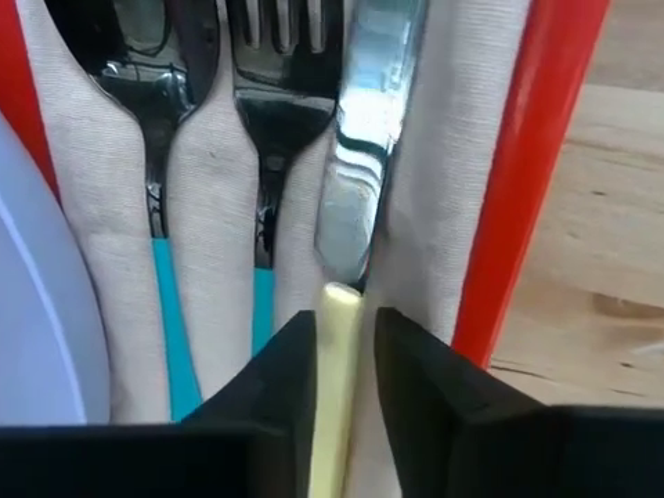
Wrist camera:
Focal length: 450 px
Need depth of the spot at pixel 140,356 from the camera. The spot at pixel 140,356 sits about 135 mm away.
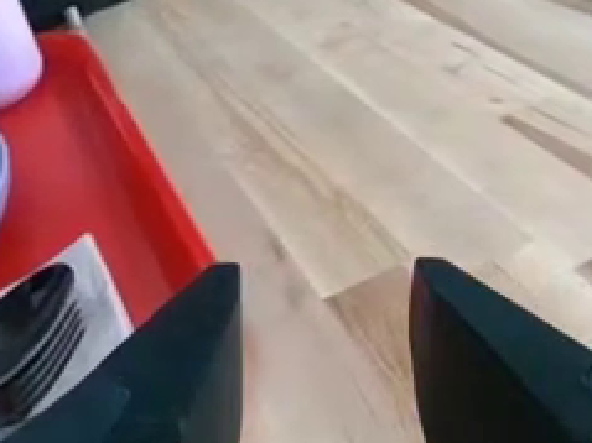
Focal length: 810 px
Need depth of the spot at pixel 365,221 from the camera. The spot at pixel 365,221 sits about 384 mm away.
